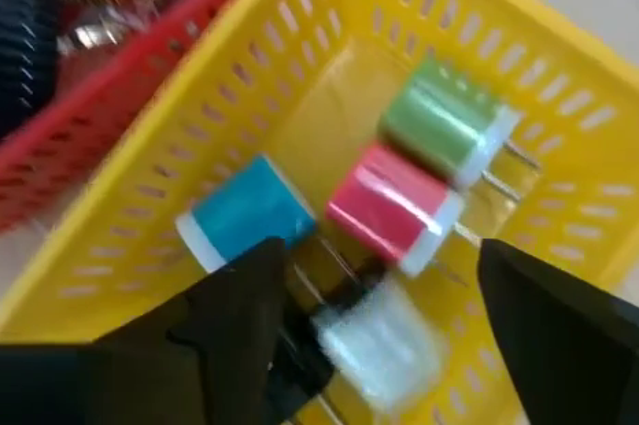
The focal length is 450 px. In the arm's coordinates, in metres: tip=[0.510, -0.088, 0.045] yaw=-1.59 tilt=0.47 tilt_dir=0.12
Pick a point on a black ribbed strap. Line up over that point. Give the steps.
Black ribbed strap: at (7, 26)
Going straight down, the gripper lands at: (381, 251)
Error right in the picture ≈ -0.100 m
Error up in the picture ≈ 0.060 m
Picture right, in the arm's axes = (cos(yaw), sin(yaw)) = (cos(-1.59), sin(-1.59)) = (-0.019, -1.000)
Picture up, in the arm's axes = (-sin(yaw), cos(yaw)) = (1.000, -0.019)
Move = error right × picture right + error up × picture up = -0.100 × (-0.019, -1.000) + 0.060 × (1.000, -0.019) = (0.062, 0.099) m
Target = tip + move = (0.510, -0.088) + (0.062, 0.099) = (0.572, 0.011) m
Distance to move = √(0.062² + 0.099²) = 0.117 m
Lined up before the move (within 0.02 m)? 0.117 ≥ 0.02, so no
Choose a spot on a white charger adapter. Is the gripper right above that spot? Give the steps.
White charger adapter: at (373, 335)
Going straight down, the gripper lands at: (381, 251)
Error right in the picture ≈ -0.003 m
Error up in the picture ≈ -0.023 m
Picture right, in the arm's axes = (cos(yaw), sin(yaw)) = (cos(-1.59), sin(-1.59)) = (-0.019, -1.000)
Picture up, in the arm's axes = (-sin(yaw), cos(yaw)) = (1.000, -0.019)
Move = error right × picture right + error up × picture up = -0.003 × (-0.019, -1.000) + (-0.023) × (1.000, -0.019) = (-0.023, 0.003) m
Target = tip + move = (0.510, -0.088) + (-0.023, 0.003) = (0.487, -0.085) m
Distance to move = √((-0.023)² + 0.003²) = 0.023 m
Lined up (within 0.02 m)? 0.023 ≥ 0.02, so no
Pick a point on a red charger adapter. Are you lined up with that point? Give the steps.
Red charger adapter: at (390, 199)
Going straight down, the gripper lands at: (381, 251)
Error right in the picture ≈ 0.003 m
Error up in the picture ≈ 0.015 m
Picture right, in the arm's axes = (cos(yaw), sin(yaw)) = (cos(-1.59), sin(-1.59)) = (-0.019, -1.000)
Picture up, in the arm's axes = (-sin(yaw), cos(yaw)) = (1.000, -0.019)
Move = error right × picture right + error up × picture up = 0.003 × (-0.019, -1.000) + 0.015 × (1.000, -0.019) = (0.015, -0.003) m
Target = tip + move = (0.510, -0.088) + (0.015, -0.003) = (0.525, -0.091) m
Distance to move = √(0.015² + (-0.003)²) = 0.015 m
Lined up (within 0.02 m)? 0.015 < 0.02, so yes
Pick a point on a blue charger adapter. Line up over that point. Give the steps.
Blue charger adapter: at (244, 211)
Going straight down, the gripper lands at: (381, 251)
Error right in the picture ≈ -0.037 m
Error up in the picture ≈ 0.011 m
Picture right, in the arm's axes = (cos(yaw), sin(yaw)) = (cos(-1.59), sin(-1.59)) = (-0.019, -1.000)
Picture up, in the arm's axes = (-sin(yaw), cos(yaw)) = (1.000, -0.019)
Move = error right × picture right + error up × picture up = -0.037 × (-0.019, -1.000) + 0.011 × (1.000, -0.019) = (0.012, 0.037) m
Target = tip + move = (0.510, -0.088) + (0.012, 0.037) = (0.522, -0.051) m
Distance to move = √(0.012² + 0.037²) = 0.039 m
Lined up before the move (within 0.02 m)? 0.039 ≥ 0.02, so no
